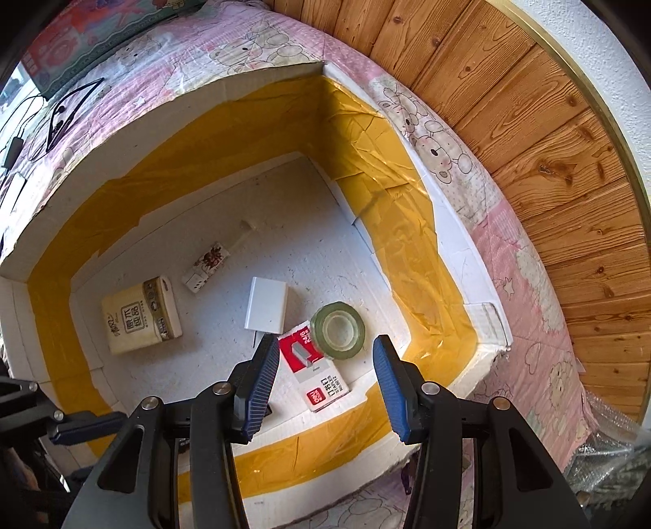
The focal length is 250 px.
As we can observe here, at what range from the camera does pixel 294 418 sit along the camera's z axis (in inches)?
7.66

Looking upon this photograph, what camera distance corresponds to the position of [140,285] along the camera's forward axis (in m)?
0.17

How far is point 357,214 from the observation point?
8.26 inches

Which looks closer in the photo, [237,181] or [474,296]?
[474,296]

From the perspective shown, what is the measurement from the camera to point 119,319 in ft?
0.51

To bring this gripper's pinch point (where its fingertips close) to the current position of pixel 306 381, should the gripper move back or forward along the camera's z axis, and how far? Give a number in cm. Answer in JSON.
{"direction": "forward", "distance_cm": 6.0}

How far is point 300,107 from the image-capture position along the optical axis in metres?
0.16

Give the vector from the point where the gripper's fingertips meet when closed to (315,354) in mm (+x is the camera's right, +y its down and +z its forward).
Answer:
(-9, 26, 66)

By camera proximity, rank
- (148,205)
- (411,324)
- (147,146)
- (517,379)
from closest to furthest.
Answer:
1. (147,146)
2. (148,205)
3. (411,324)
4. (517,379)

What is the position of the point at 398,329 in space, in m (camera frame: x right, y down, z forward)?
(0.069, 0.050, 0.224)

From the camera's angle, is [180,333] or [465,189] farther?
[465,189]

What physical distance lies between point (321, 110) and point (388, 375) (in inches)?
7.28

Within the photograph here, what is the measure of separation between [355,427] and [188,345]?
0.15 m

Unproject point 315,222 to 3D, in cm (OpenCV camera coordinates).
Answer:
(-0.9, -4.9, 22.7)

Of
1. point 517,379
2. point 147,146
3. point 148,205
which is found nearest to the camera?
point 147,146

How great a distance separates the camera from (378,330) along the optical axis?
0.728 feet

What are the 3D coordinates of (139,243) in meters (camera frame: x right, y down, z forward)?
(-0.179, -0.032, 0.192)

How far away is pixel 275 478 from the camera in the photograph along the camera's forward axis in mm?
117

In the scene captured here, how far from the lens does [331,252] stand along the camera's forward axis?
0.740ft

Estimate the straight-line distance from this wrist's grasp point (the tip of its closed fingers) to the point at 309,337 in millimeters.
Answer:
71

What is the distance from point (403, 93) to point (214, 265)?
1.106ft

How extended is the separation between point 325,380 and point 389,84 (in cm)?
38.3

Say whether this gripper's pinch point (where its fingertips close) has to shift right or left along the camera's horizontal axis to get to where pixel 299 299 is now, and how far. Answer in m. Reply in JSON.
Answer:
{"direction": "left", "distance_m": 0.023}

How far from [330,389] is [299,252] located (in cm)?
12.1

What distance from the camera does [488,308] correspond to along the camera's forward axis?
4.69 inches

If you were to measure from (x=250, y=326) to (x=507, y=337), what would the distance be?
0.580 ft

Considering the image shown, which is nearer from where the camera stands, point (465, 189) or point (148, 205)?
point (148, 205)
